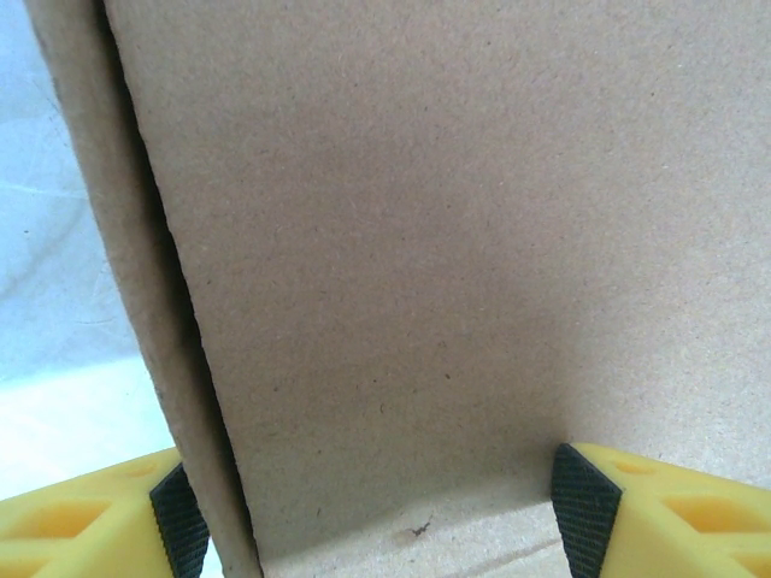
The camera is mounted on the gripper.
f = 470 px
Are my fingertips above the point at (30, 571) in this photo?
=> Yes.
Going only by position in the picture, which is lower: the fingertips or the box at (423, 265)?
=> The fingertips.
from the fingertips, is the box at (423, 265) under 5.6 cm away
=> Yes.
